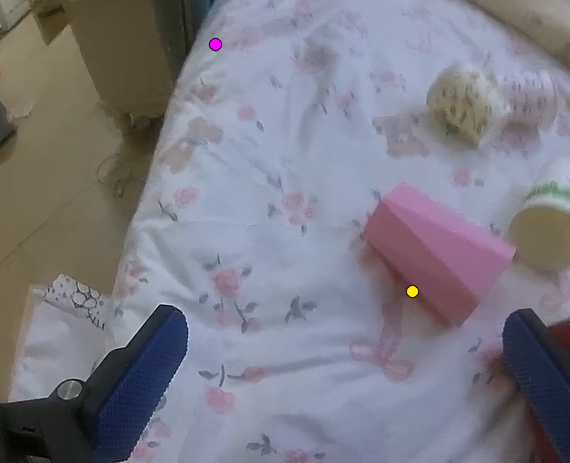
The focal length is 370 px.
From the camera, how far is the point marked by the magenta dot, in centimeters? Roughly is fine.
40 centimetres

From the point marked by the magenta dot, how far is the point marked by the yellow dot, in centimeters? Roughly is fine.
35 centimetres

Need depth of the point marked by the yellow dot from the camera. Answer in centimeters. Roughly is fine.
26 centimetres

